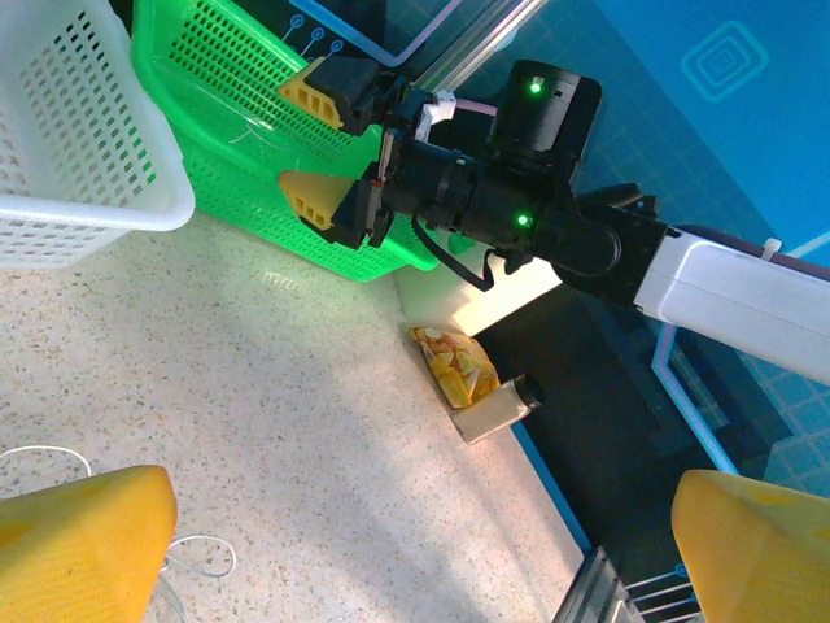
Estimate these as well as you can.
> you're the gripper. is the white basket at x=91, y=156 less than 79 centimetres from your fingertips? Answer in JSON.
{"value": true}
